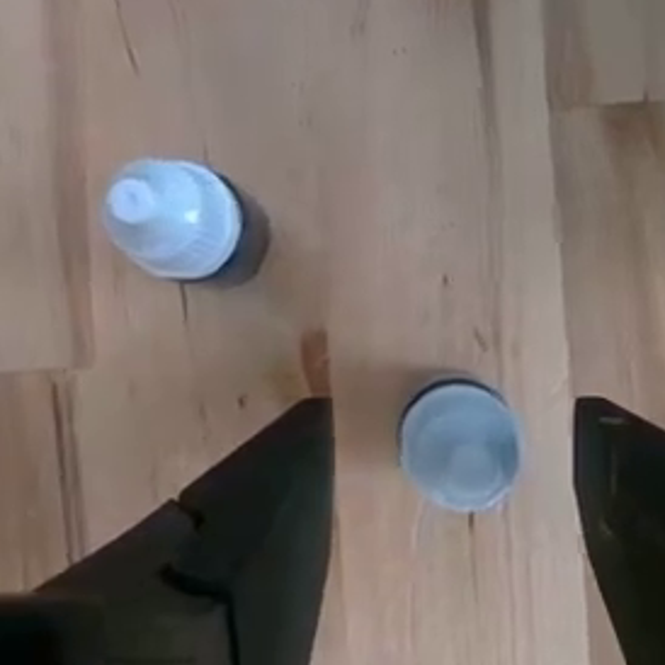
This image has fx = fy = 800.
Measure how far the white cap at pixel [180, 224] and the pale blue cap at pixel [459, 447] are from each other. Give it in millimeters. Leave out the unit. 48
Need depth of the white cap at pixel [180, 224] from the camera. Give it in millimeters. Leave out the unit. 108
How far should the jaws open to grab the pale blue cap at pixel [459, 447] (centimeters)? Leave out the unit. 1.7
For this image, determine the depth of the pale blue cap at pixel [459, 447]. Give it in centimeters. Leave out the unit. 10.5
